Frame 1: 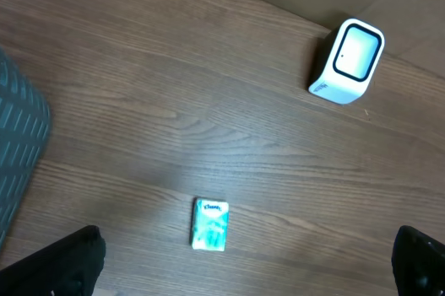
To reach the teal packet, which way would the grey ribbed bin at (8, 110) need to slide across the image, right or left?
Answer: Right
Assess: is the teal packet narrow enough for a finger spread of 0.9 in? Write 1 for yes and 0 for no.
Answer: 0
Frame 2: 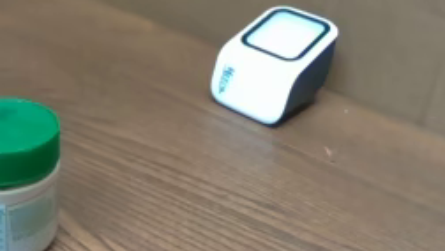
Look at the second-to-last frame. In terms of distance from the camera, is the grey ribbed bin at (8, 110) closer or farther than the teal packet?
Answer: Closer
